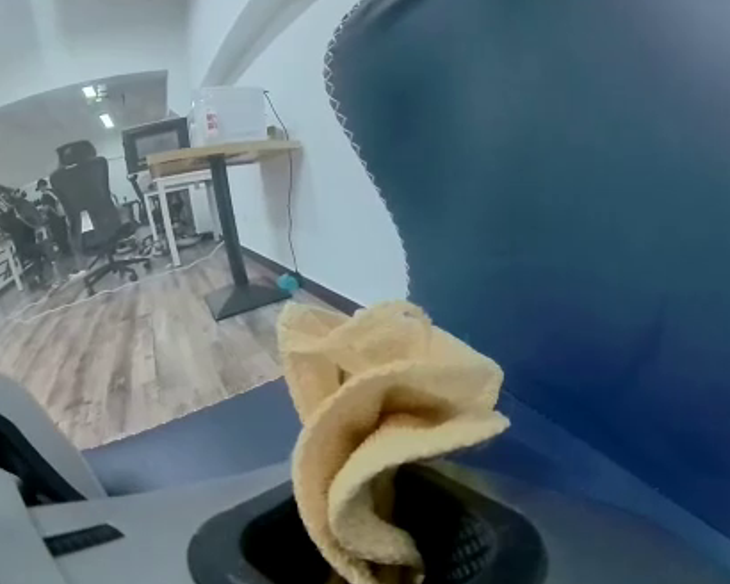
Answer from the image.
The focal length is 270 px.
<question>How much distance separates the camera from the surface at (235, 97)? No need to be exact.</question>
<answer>It's roughly 87 cm from the lens.</answer>
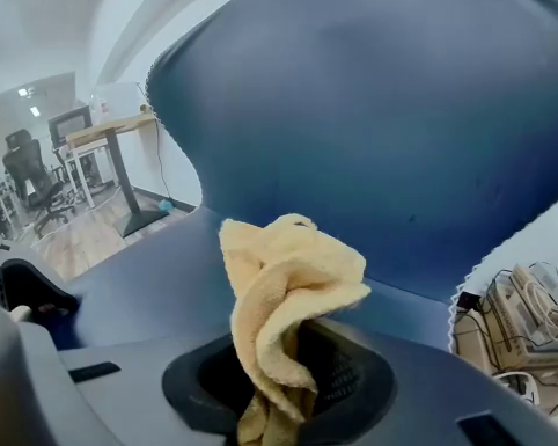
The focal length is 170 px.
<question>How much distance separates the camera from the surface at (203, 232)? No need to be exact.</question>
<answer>It's roughly 24 cm from the lens.</answer>
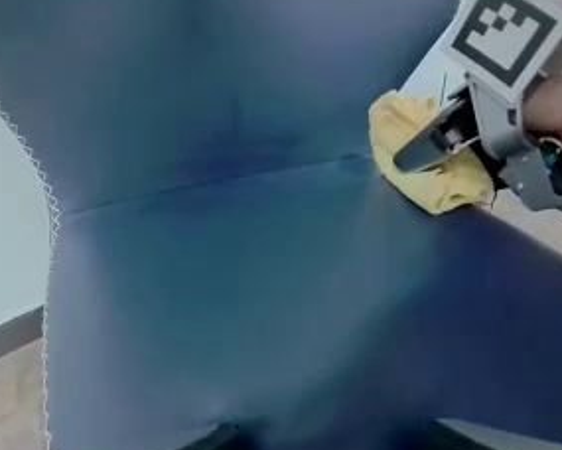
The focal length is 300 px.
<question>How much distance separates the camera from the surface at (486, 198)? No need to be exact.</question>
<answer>It's roughly 23 cm from the lens.</answer>
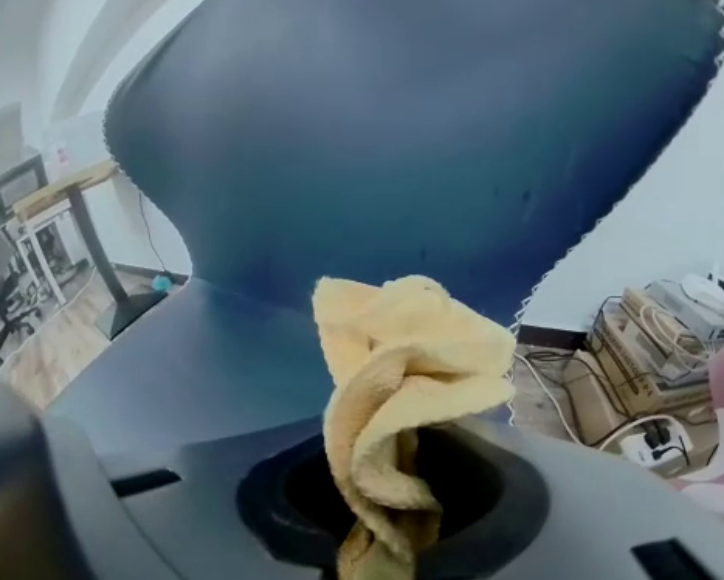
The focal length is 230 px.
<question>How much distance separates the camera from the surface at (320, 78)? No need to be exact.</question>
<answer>It's roughly 10 cm from the lens.</answer>
